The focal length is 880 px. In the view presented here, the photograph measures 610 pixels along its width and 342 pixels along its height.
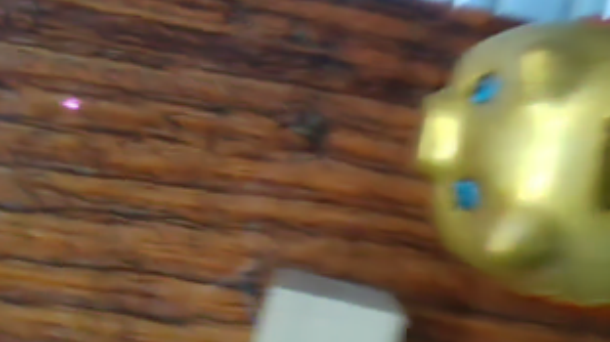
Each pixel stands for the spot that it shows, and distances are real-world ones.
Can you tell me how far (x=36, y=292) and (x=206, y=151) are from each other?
104mm

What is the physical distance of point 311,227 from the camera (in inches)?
17.54

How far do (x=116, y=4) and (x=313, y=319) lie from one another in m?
0.179

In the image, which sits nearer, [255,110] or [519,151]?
[519,151]

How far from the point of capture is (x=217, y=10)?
438mm

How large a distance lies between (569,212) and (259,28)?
18.6 cm

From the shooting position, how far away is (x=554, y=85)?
33.0 cm

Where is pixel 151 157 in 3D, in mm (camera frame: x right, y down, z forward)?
(-73, -7, 443)

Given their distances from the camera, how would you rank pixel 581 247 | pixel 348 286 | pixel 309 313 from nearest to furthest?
pixel 581 247
pixel 309 313
pixel 348 286

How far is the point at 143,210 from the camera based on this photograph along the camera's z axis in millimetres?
445

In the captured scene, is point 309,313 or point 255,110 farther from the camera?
point 255,110

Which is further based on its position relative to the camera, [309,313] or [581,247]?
[309,313]

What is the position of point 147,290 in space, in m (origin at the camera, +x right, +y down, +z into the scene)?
(-0.075, 0.058, 0.447)

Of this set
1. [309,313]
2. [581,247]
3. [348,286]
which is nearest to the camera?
[581,247]

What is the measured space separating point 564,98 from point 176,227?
206 millimetres

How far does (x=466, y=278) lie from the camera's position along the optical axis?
0.447 m

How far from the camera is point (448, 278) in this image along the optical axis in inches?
17.61

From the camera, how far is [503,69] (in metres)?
0.357

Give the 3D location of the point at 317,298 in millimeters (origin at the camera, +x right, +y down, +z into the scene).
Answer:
(6, 55, 390)

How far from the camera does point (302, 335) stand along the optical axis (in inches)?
15.38

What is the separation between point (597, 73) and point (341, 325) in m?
0.155

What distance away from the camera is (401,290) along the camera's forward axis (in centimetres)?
44.8

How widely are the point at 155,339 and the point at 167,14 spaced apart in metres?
0.158
